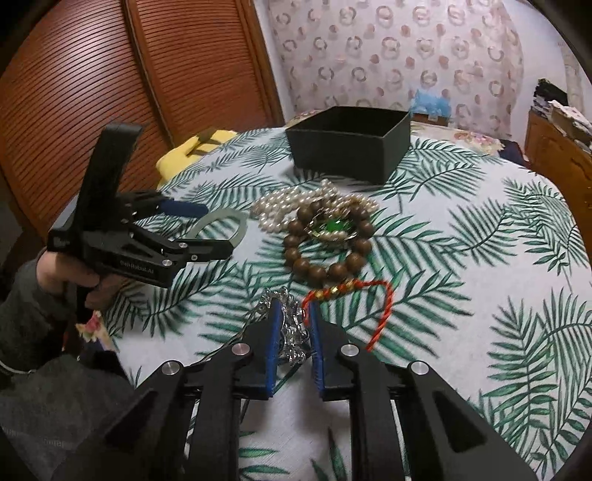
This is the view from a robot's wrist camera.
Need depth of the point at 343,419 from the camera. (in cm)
I'd estimate 9.7 centimetres.
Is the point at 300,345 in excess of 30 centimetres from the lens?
No
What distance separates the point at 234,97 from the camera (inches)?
Roughly 39.6 inches from the viewpoint.
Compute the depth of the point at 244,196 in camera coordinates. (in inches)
That's 10.7 inches.
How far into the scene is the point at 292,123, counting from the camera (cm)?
I'd say 128.5 centimetres.
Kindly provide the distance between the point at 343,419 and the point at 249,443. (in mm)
About 56 millimetres apart.
